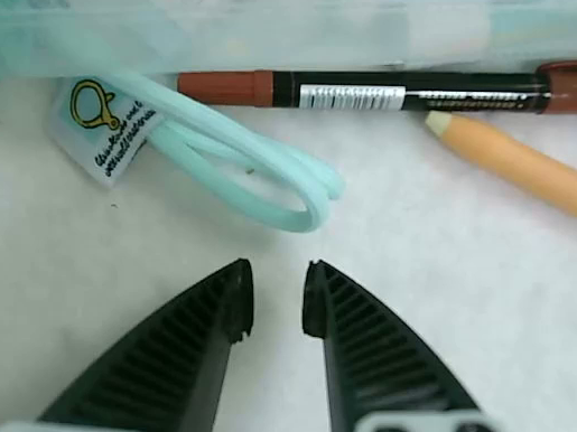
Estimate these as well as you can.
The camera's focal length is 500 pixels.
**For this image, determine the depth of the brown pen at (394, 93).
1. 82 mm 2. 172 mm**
2

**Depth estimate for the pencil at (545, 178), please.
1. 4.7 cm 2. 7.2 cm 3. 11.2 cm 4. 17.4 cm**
4

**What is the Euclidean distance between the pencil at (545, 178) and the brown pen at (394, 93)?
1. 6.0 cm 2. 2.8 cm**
1

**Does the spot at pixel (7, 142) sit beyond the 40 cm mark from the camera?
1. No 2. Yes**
1

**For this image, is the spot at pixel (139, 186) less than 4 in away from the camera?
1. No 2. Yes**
1

